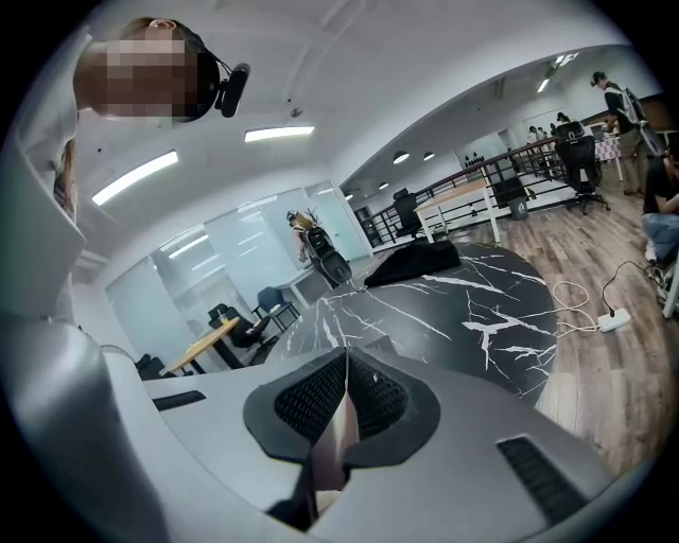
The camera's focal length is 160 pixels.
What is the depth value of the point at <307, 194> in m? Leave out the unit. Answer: 3.46
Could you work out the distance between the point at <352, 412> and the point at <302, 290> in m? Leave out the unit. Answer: 3.02
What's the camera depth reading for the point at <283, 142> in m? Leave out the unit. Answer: 2.72
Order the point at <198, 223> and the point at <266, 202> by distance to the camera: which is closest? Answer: point at <198, 223>
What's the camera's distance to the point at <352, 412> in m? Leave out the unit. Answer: 0.19
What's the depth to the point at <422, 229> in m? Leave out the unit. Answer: 2.96
